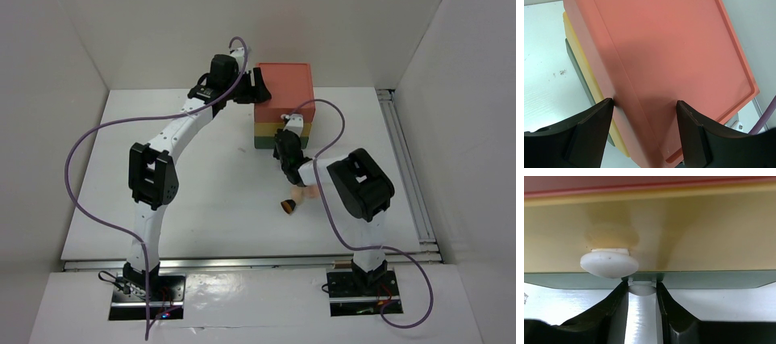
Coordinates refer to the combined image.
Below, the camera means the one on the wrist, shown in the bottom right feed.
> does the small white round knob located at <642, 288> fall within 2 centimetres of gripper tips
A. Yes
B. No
A. Yes
